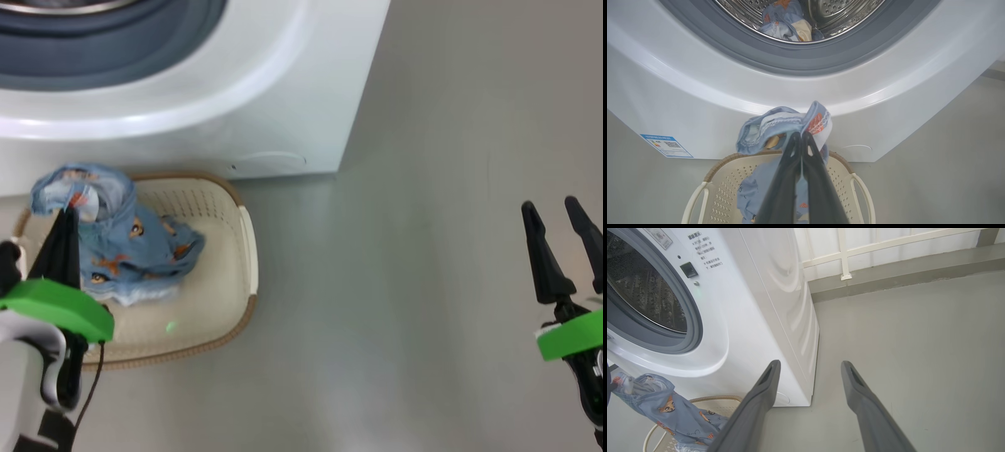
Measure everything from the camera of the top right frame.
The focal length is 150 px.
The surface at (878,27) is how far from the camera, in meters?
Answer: Close to 0.187 meters.
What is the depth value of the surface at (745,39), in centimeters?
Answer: 19.5 centimeters, roughly.
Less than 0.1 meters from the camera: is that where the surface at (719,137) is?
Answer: no
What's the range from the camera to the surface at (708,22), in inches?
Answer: Somewhere near 6.6 inches.
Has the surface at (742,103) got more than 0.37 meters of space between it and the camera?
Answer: no
